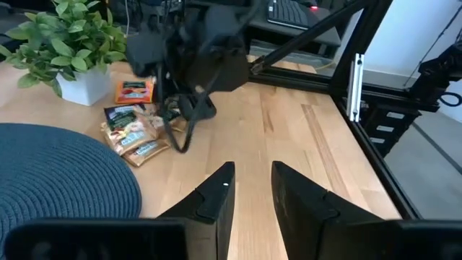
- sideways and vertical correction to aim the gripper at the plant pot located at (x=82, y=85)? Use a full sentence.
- Aiming the tool tip at the plant pot located at (x=82, y=85) without moving forward requires 24.6 centimeters left and 0.0 centimeters up.
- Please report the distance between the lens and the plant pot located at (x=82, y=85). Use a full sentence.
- Relative to the camera, the plant pot located at (x=82, y=85) sits at a depth of 36.2 centimeters.
